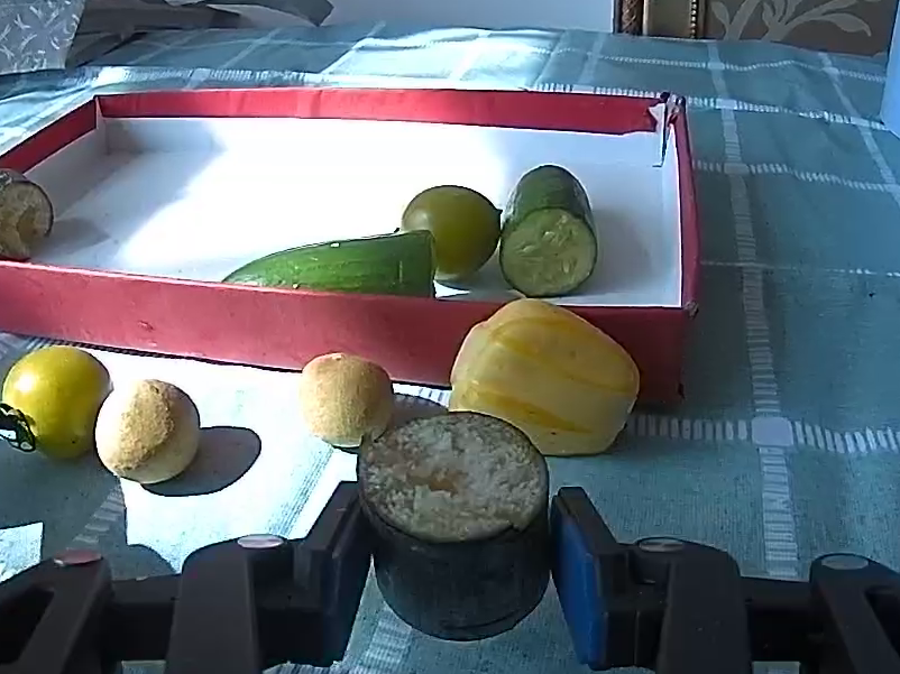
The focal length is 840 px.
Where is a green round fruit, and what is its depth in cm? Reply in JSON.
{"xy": [464, 221], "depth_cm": 29.8}
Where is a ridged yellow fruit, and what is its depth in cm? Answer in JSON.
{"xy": [538, 368], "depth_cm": 21.6}
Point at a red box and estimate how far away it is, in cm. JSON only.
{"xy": [632, 145], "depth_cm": 39.5}
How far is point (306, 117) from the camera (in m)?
0.42
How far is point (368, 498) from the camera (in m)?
0.13
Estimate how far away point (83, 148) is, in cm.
42.7
